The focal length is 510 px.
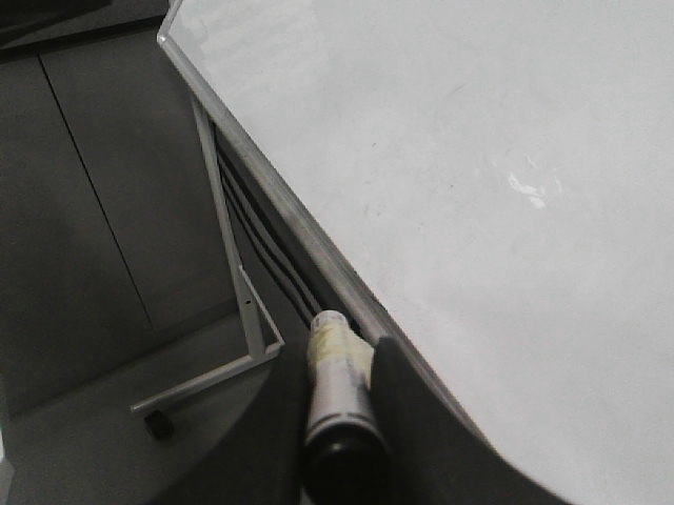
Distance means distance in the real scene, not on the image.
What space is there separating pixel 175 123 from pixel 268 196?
0.583 m

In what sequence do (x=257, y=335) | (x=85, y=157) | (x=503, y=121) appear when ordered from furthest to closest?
(x=257, y=335)
(x=85, y=157)
(x=503, y=121)

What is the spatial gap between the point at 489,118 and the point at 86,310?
1.028 m

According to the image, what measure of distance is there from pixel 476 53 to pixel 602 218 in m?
0.122

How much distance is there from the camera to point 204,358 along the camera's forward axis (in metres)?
1.283

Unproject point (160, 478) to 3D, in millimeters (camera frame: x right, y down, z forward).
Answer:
(-390, 511, 1123)

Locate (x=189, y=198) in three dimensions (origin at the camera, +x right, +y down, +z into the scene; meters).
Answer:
(-0.302, -0.086, 1.026)

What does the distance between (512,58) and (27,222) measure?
2.874 ft

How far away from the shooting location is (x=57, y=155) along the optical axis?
2.764 feet

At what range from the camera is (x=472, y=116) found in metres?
0.287

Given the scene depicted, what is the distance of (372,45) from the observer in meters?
0.358

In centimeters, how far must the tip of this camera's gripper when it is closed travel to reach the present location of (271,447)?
4.6

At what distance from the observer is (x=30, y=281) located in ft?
3.159

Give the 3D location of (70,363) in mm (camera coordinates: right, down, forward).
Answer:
(-603, 271, 1157)

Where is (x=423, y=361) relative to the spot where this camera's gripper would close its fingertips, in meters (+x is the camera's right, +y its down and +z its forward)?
(0.044, 0.034, 0.165)

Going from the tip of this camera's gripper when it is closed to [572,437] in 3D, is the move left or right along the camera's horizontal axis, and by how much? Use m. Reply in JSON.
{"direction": "right", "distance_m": 0.097}

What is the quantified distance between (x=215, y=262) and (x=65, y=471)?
21.95 inches

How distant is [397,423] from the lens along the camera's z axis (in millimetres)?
80

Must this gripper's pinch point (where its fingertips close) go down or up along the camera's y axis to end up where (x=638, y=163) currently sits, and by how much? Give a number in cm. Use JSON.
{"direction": "up", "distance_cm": 6.5}

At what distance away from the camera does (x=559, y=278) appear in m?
0.237

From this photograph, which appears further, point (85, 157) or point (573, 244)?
point (85, 157)

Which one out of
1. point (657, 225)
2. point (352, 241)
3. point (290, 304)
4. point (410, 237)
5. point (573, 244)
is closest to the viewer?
point (657, 225)

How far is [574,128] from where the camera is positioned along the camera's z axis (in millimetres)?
245

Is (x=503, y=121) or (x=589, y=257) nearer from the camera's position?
(x=589, y=257)

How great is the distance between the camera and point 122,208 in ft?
3.170

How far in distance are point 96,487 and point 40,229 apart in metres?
0.584

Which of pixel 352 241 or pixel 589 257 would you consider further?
pixel 352 241
